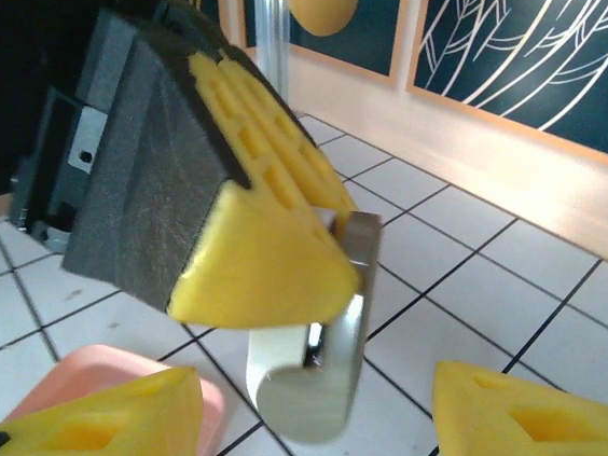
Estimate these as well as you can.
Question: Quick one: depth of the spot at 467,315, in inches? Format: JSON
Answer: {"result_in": 16}

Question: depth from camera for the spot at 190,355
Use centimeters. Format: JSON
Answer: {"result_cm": 37}

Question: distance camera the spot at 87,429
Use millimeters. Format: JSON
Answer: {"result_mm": 72}

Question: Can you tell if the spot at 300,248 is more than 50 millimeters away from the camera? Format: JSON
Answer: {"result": true}

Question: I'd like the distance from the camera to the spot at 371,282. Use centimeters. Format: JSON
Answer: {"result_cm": 10}

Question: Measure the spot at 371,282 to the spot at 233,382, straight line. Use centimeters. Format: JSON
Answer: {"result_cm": 28}

